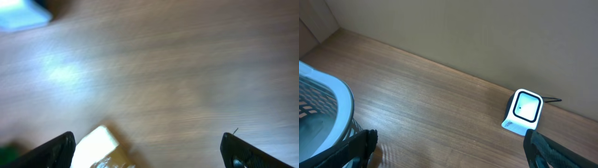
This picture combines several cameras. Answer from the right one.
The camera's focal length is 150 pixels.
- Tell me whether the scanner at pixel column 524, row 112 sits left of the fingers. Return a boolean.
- False
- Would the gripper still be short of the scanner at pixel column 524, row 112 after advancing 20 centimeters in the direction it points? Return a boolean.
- True
